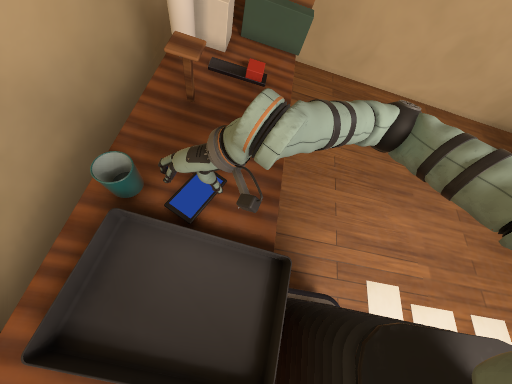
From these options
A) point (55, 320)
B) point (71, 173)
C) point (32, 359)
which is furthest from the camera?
point (71, 173)

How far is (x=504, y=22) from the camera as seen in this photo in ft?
5.370

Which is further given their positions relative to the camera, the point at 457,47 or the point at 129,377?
the point at 457,47

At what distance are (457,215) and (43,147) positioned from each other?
2693 millimetres

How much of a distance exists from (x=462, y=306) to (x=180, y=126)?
7.027 ft

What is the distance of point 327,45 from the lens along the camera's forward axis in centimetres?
198.2

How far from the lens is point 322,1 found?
169.4cm

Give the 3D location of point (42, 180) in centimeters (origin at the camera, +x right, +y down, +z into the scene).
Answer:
(-61.6, -3.3, 57.0)

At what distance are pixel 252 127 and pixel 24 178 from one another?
2.243 ft

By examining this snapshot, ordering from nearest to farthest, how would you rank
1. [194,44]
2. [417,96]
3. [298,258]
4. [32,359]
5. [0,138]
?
1. [32,359]
2. [194,44]
3. [0,138]
4. [298,258]
5. [417,96]

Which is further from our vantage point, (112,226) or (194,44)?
(194,44)

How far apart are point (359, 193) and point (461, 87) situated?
186.9 centimetres

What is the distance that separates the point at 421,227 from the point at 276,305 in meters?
1.810

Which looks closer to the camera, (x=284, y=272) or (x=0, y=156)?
(x=284, y=272)

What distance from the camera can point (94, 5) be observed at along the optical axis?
23.75 inches

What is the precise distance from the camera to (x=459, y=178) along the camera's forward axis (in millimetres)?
272

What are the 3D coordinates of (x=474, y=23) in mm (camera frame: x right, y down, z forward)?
(1849, -1426, 1670)

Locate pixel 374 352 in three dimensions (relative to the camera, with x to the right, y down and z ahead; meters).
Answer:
(0.210, 0.284, 0.350)

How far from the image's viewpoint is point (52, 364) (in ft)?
0.853

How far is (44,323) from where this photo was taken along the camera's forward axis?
272 millimetres

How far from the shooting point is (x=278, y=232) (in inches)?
52.64

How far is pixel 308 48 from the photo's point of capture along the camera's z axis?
2032 mm

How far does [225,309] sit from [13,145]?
63.3cm
